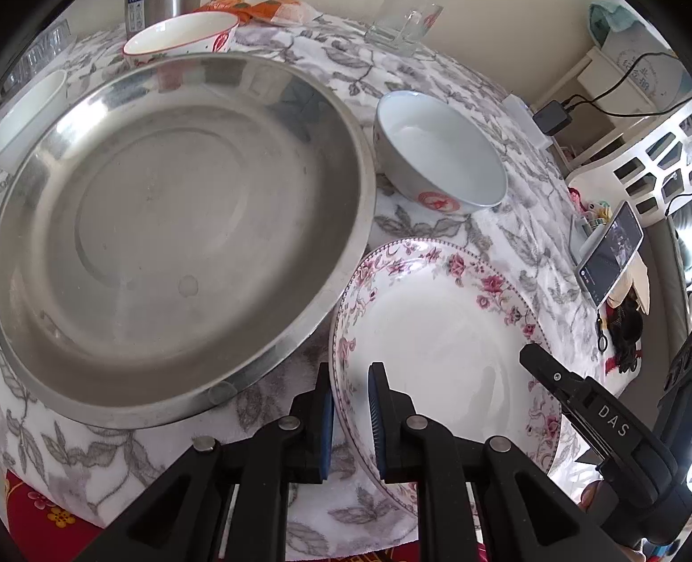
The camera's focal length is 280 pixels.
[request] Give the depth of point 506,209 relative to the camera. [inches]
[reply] 9.9 in
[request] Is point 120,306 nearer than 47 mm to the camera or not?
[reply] no
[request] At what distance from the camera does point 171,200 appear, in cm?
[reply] 12.7 cm
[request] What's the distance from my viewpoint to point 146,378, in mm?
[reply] 83 mm
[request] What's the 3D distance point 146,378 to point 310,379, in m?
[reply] 0.089 m
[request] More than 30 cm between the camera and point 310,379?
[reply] no
